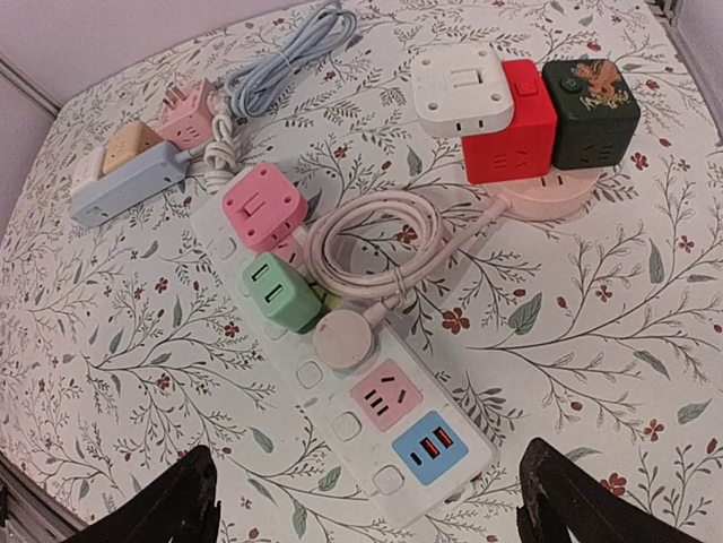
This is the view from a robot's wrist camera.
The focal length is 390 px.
nearest to cam (the power strip @ column 345, row 428|point column 188, row 198): the power strip @ column 345, row 428
depth of point column 632, row 117: 7.1 inches
point column 32, row 265 to point column 249, row 248 depth separation: 6.9 inches
estimated depth of point column 348, row 152: 13.2 inches
depth at point column 488, row 87: 7.6 inches
point column 625, row 255 distance from lens: 9.3 inches
point column 488, row 87 to the power strip @ column 345, row 428 dist: 8.5 inches
